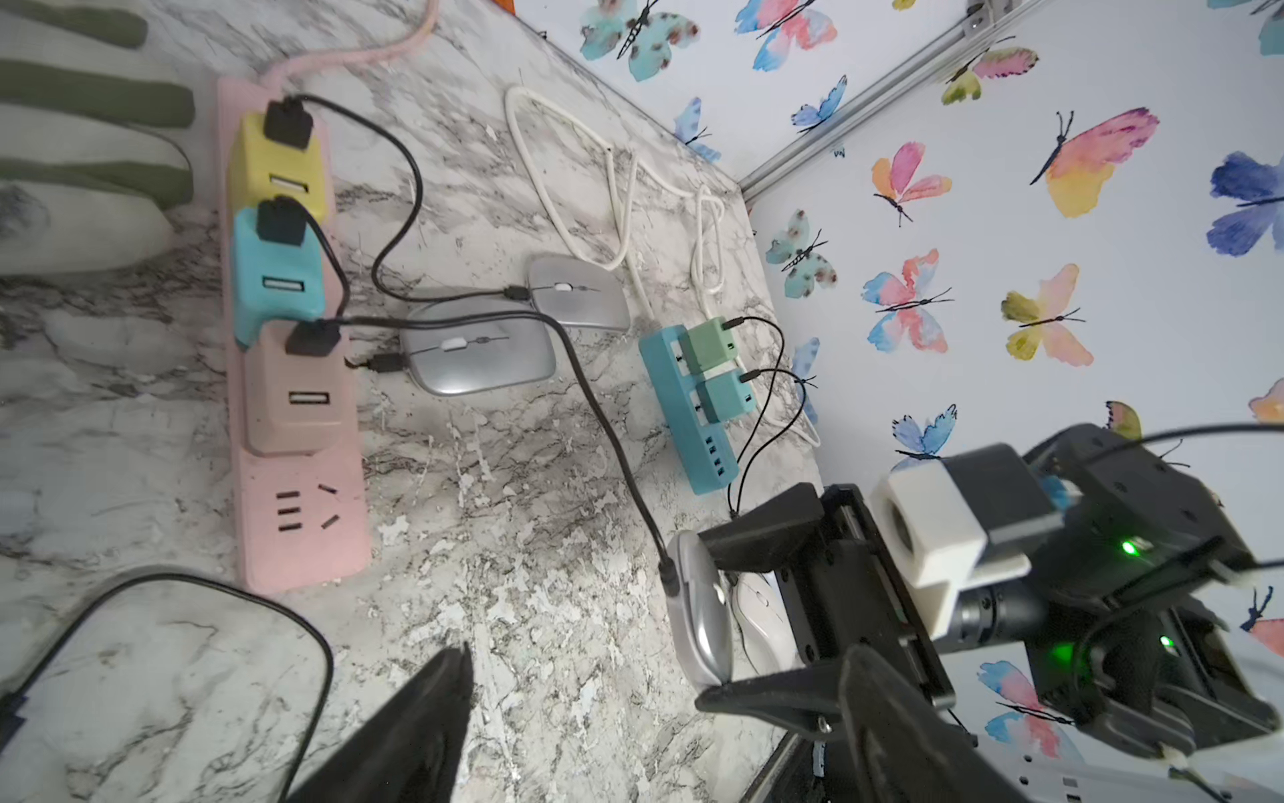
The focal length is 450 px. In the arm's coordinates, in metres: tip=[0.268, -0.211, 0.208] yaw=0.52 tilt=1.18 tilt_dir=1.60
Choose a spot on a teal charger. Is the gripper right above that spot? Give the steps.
Teal charger: at (278, 269)
Where the gripper would land: (335, 663)
Gap right in the picture ≈ -0.077 m
Gap up in the picture ≈ 0.126 m
Picture right, in the arm's axes = (cos(yaw), sin(yaw)) = (cos(0.52), sin(0.52)) = (0.868, 0.497)
Picture up, in the arm's axes = (-sin(yaw), cos(yaw)) = (-0.497, 0.868)
Move = gap right · picture right + gap up · picture up = -0.077 · (0.868, 0.497) + 0.126 · (-0.497, 0.868) = (-0.129, 0.071) m
Target = tip + move = (0.268, -0.211) + (-0.129, 0.071) = (0.139, -0.140) m
Length of the move = √((-0.129)² + 0.071²) = 0.147 m
Lined up (within 0.02 m)? 0.147 ≥ 0.02, so no
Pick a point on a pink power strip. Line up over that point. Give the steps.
Pink power strip: at (301, 494)
Where the gripper would land: (335, 663)
Gap right in the picture ≈ -0.039 m
Gap up in the picture ≈ 0.061 m
Picture right, in the arm's axes = (cos(yaw), sin(yaw)) = (cos(0.52), sin(0.52)) = (0.868, 0.497)
Picture up, in the arm's axes = (-sin(yaw), cos(yaw)) = (-0.497, 0.868)
Move = gap right · picture right + gap up · picture up = -0.039 · (0.868, 0.497) + 0.061 · (-0.497, 0.868) = (-0.064, 0.034) m
Target = tip + move = (0.268, -0.211) + (-0.064, 0.034) = (0.204, -0.177) m
Length of the move = √((-0.064)² + 0.034²) = 0.072 m
Lined up before the move (within 0.02 m)? 0.072 ≥ 0.02, so no
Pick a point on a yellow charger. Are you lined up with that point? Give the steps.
Yellow charger: at (269, 168)
Where the gripper would land: (335, 663)
Gap right in the picture ≈ -0.092 m
Gap up in the picture ≈ 0.163 m
Picture right, in the arm's axes = (cos(yaw), sin(yaw)) = (cos(0.52), sin(0.52)) = (0.868, 0.497)
Picture up, in the arm's axes = (-sin(yaw), cos(yaw)) = (-0.497, 0.868)
Move = gap right · picture right + gap up · picture up = -0.092 · (0.868, 0.497) + 0.163 · (-0.497, 0.868) = (-0.161, 0.096) m
Target = tip + move = (0.268, -0.211) + (-0.161, 0.096) = (0.107, -0.115) m
Length of the move = √((-0.161)² + 0.096²) = 0.187 m
Lined up (within 0.02 m)? 0.187 ≥ 0.02, so no
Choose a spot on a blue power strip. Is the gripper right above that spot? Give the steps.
Blue power strip: at (702, 441)
Where the gripper would land: (335, 663)
Gap right in the picture ≈ 0.260 m
Gap up in the picture ≈ 0.178 m
Picture right, in the arm's axes = (cos(yaw), sin(yaw)) = (cos(0.52), sin(0.52)) = (0.868, 0.497)
Picture up, in the arm's axes = (-sin(yaw), cos(yaw)) = (-0.497, 0.868)
Move = gap right · picture right + gap up · picture up = 0.260 · (0.868, 0.497) + 0.178 · (-0.497, 0.868) = (0.137, 0.284) m
Target = tip + move = (0.268, -0.211) + (0.137, 0.284) = (0.405, 0.073) m
Length of the move = √(0.137² + 0.284²) = 0.315 m
Lined up (within 0.02 m)? 0.315 ≥ 0.02, so no
